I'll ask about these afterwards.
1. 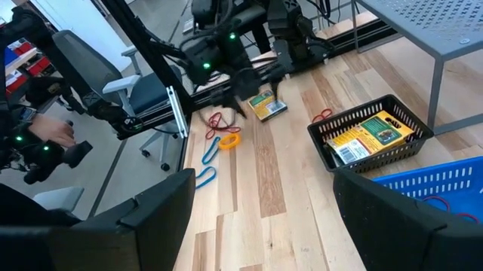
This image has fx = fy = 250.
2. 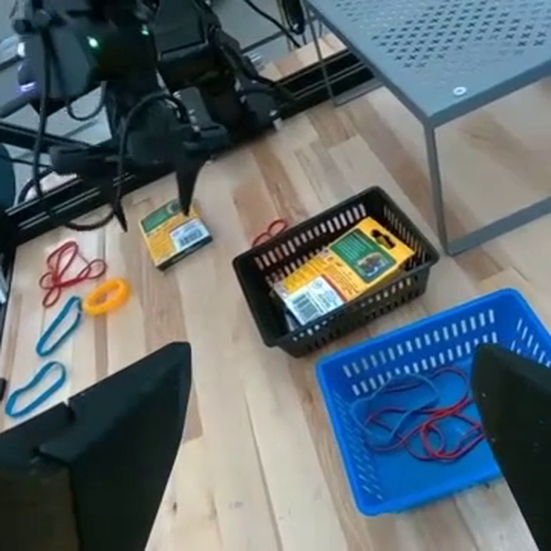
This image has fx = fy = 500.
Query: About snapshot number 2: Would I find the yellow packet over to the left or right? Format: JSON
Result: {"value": "right"}
